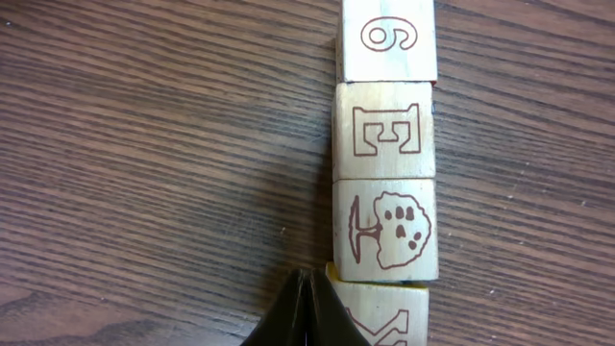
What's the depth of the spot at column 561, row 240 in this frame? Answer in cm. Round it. ~12 centimetres
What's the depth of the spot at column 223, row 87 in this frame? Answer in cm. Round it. ~13 centimetres
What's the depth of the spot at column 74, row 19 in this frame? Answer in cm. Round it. ~13 centimetres
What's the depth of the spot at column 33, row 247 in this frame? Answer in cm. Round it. ~12 centimetres
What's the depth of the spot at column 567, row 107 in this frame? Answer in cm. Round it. ~13 centimetres
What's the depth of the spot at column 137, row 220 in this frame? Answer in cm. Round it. ~12 centimetres
